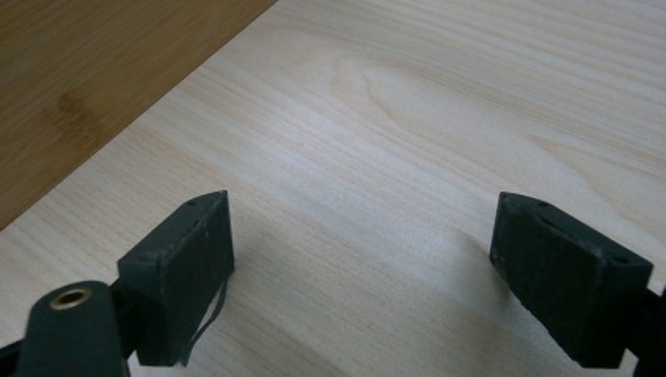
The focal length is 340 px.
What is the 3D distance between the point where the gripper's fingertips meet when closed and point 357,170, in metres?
0.016

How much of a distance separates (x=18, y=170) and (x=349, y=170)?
0.101 meters

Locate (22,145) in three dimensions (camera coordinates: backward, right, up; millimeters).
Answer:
(-99, -91, 13)

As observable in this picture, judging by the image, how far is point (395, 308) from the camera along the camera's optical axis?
9.5 centimetres

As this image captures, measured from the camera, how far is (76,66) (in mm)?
102

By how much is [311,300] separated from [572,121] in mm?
117

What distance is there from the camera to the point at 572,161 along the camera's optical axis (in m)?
0.119

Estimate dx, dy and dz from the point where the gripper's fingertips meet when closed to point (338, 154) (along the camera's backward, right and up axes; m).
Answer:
(-0.008, -0.007, 0.020)

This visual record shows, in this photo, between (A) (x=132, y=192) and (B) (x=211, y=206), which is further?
(A) (x=132, y=192)

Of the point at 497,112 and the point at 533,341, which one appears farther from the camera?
the point at 497,112

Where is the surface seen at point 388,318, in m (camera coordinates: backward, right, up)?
(-0.094, 0.016, -0.036)

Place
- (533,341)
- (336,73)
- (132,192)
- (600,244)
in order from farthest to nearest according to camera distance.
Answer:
(336,73), (132,192), (533,341), (600,244)

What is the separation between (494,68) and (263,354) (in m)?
0.138

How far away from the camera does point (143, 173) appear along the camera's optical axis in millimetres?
117

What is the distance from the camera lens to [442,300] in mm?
96

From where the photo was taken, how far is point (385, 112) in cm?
13.0

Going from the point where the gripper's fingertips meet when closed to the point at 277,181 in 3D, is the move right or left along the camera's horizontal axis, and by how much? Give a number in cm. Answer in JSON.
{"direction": "left", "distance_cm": 2.7}

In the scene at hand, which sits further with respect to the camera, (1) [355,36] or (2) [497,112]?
(1) [355,36]

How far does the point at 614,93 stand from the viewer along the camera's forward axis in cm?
13.5

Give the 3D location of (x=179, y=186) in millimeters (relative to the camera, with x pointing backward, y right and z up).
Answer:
(-114, -51, 1)

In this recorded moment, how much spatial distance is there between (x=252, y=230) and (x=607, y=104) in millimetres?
143

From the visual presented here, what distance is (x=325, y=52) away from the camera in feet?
0.481

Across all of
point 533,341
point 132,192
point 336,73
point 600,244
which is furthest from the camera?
point 336,73

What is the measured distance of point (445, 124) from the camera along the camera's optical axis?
0.418ft

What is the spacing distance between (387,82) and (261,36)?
0.061 meters

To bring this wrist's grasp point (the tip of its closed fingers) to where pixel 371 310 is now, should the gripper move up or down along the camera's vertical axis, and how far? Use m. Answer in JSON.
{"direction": "down", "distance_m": 0.025}
